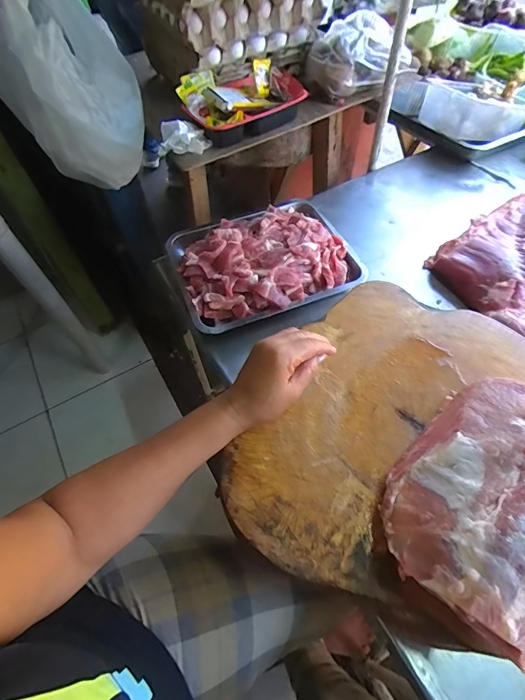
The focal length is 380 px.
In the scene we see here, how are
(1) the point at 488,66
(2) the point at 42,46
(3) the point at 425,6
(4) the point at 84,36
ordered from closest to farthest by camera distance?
(2) the point at 42,46
(4) the point at 84,36
(1) the point at 488,66
(3) the point at 425,6

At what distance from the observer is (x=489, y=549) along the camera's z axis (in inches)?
11.29

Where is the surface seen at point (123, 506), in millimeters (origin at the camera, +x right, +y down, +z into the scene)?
(-137, 154, 371)

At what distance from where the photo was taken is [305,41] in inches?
29.68

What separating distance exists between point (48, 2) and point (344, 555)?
0.947 m

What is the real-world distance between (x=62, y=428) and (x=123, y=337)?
395 millimetres

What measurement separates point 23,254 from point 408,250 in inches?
35.93

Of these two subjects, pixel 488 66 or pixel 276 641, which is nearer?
pixel 276 641

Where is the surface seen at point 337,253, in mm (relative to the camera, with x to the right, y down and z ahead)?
(130, -168, 658)

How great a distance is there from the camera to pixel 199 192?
3.070 ft

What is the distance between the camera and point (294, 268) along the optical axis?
0.613m

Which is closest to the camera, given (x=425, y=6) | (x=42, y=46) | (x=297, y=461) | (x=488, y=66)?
(x=297, y=461)

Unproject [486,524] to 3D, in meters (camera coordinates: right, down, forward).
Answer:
(0.177, 0.137, 0.297)

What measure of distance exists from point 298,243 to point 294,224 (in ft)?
0.164

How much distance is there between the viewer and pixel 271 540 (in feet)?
1.209

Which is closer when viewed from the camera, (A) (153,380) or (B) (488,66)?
(B) (488,66)

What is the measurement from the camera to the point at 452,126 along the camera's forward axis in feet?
2.719

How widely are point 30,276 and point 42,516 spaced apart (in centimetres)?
84.2

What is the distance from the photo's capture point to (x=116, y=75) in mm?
779

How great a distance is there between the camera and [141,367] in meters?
1.377

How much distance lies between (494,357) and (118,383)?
121.6 centimetres

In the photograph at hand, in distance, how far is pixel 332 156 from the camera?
860 mm
